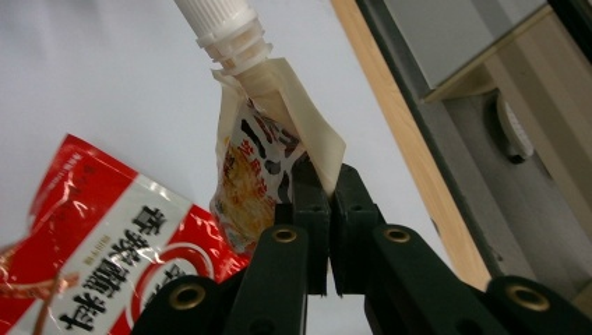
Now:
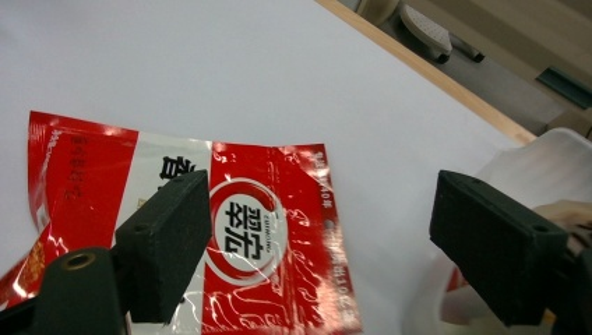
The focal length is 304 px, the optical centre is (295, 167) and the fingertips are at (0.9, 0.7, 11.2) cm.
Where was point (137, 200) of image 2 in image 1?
[103, 236]
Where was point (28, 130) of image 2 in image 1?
[60, 146]
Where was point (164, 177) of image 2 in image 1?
[134, 223]
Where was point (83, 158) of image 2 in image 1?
[82, 186]
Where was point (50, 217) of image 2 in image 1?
[32, 231]
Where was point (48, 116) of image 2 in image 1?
[78, 140]
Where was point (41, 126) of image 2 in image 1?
[69, 146]
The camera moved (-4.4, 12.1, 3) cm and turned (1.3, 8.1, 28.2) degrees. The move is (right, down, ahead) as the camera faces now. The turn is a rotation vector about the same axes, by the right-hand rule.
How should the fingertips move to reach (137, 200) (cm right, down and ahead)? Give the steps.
In image 1: (103, 236)
Lens distortion: small
Without the rotation = (103, 236) rotated by (-1.3, -8.1, -28.2) degrees = (102, 353)
Disparity in y = 353 - 200 = 153 px
Pixels from centre = 353 - 167 = 186 px
Depth = (focal length * move down - pixels from centre * move ahead) / disparity = (304 * 12.1 - 186 * 3) / 153 = (3678.4 - 558) / 153 = 3120.4 / 153 = 20.4 cm
Right of the camera = (x - centre x) * depth / focal length = (137 - 295) * 20.4 / 304 = -10.6 cm
Down from the camera = (y - centre y) * depth / focal length = (200 - 167) * 20.4 / 304 = 2.2 cm
Offset = (right, down, depth) - fingertips = (-10.6, 2.2, 20.4) - (0.9, 0.7, 11.2) = (-11.5, 1.5, 9.2) cm
Between the fingers? no
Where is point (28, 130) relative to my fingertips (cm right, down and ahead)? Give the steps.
In image 1: (60, 146)
Lens distortion: small
Without the rotation = (60, 146) rotated by (-1.3, -8.1, -28.2) degrees = (6, 291)
Disparity in y = 291 - 130 = 161 px
Pixels from centre = 291 - 167 = 124 px
Depth = (focal length * move down - pixels from centre * move ahead) / disparity = (304 * 12.1 - 124 * 3) / 161 = (3678.4 - 372) / 161 = 3306.4 / 161 = 20.5 cm
Right of the camera ≈ -18.2 cm
Down from the camera ≈ -2.5 cm
Offset = (right, down, depth) - fingertips = (-18.2, -2.5, 20.5) - (0.9, 0.7, 11.2) = (-19.1, -3.2, 9.3) cm
Between the fingers? no
